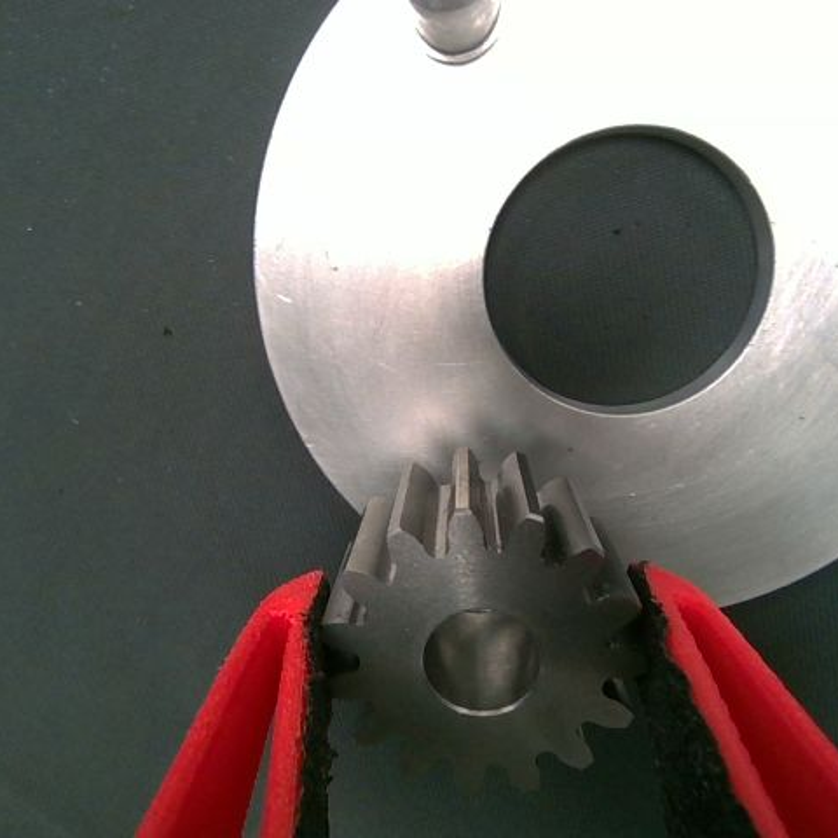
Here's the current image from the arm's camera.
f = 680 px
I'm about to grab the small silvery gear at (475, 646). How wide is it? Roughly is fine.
~4 cm
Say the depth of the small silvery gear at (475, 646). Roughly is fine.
~9 cm
